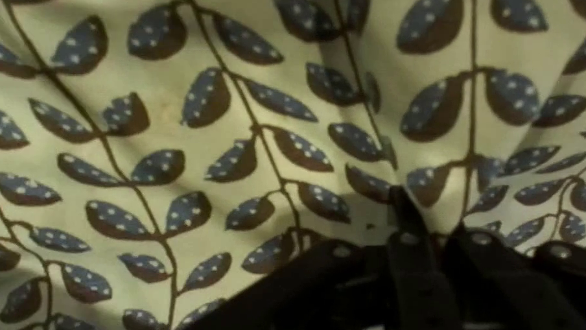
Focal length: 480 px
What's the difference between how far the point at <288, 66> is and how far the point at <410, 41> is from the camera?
2.9 cm
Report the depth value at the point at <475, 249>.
11.9 cm
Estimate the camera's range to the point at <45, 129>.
14.9 cm
